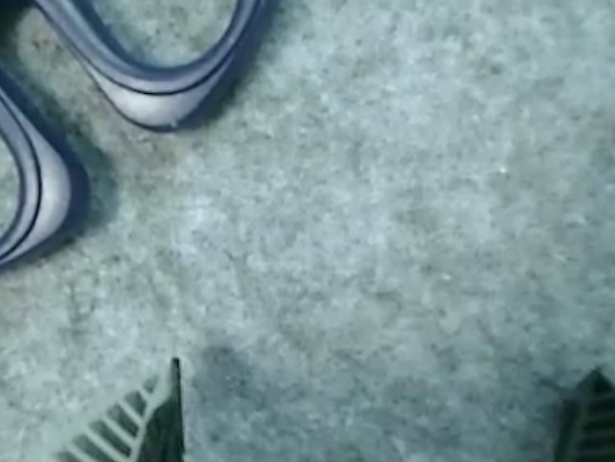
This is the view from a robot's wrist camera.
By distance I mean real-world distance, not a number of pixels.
How far do you reckon the spot at <573, 220> is from the spot at <114, 451>? Tell me briefly.
Roughly 7.4 centimeters in a straight line.
Would the spot at <300, 204> be farther from the viewpoint than the spot at <114, 451>?
Yes.
What distance is the spot at <168, 143> from the camera at? Tell me briefly.
Roughly 11.5 centimeters.
Estimate the camera's range to the spot at <191, 124>. Tell me briefly.
The depth is 11.4 centimeters.
What's the z-distance of the spot at <72, 95> from the camera? Tell me briefly.
Close to 11.5 centimeters.
What's the depth to the spot at <332, 44>? Tell me briefly.
I'd estimate 11.2 centimeters.
How far from the camera would you say the spot at <573, 220> is? Tell me briefly.
Maybe 11.4 centimeters.
